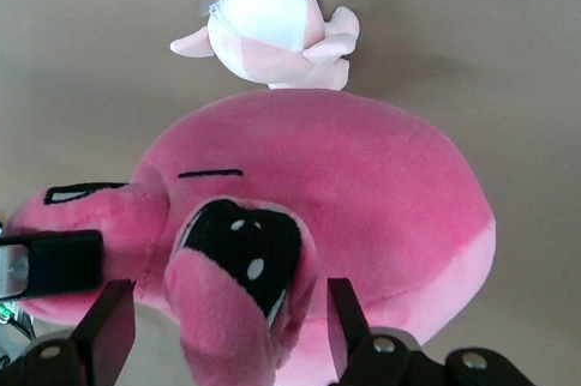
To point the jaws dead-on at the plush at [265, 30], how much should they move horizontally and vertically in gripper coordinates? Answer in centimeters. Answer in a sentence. The in-plane displacement from the gripper axis to the plush at [265, 30] amounts to 1.8 centimeters to the right and 11.4 centimeters up.
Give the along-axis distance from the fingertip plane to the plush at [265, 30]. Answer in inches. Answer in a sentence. The fingertips would draw level with the plush at [265, 30] after a forward move of 9.3 inches.
